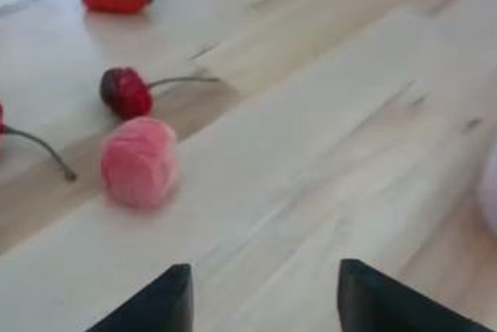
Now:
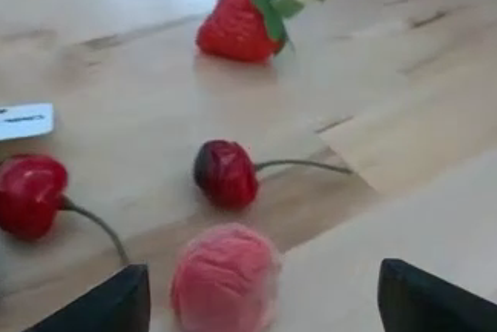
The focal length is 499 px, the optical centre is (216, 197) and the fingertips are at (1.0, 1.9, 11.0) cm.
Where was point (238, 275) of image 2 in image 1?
[147, 144]
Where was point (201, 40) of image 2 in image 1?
out of view
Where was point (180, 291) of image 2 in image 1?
[107, 168]
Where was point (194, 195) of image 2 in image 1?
[104, 113]
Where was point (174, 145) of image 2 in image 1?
[79, 81]
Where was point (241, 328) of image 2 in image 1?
[155, 183]
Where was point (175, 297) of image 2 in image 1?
[105, 175]
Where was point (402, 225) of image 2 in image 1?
[265, 113]
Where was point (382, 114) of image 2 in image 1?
[241, 39]
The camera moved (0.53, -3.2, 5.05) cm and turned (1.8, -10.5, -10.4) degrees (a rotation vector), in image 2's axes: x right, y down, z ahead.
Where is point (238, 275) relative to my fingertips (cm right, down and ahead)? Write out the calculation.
Same point in image 1: (147, 144)
Lens distortion: small
Without the rotation = (147, 144) rotated by (-1.8, 10.5, 10.4) degrees = (248, 157)
Shift in y = 157 - 275 = -118 px
Pixels from centre = 157 - 197 = -40 px
Depth = (focal length · move down - pixels from centre · move ahead) / shift = (499 · (-3.2) - (-40) · 5.05) / (-118) = (-1596.8 - (-202)) / (-118) = -1394.8 / (-118) = 11.8 cm
Right of the camera = (x - centre x) · depth / focal length = (238 - 216) · 11.8 / 499 = 0.5 cm
Down from the camera = (y - centre y) · depth / focal length = (275 - 197) · 11.8 / 499 = 1.8 cm
Offset = (right, down, depth) - fingertips = (0.5, 1.8, 11.8) - (1.0, 1.9, 11.0) = (-0.5, -0.1, 0.8) cm
Between the fingers? maybe
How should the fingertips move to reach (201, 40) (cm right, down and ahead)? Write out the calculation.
Same point in image 1: out of view, so can't triangulate
Depth ≈ 21.5 cm
Right of the camera = (x - centre x) · depth / focal length = (201 - 216) · 21.5 / 499 = -0.6 cm
Down from the camera = (y - centre y) · depth / focal length = (40 - 197) · 21.5 / 499 = -6.8 cm
Offset = (right, down, depth) - fingertips = (-0.6, -6.8, 21.5) - (1.0, 1.9, 11.0) = (-1.6, -8.7, 10.5) cm
Between the fingers? no
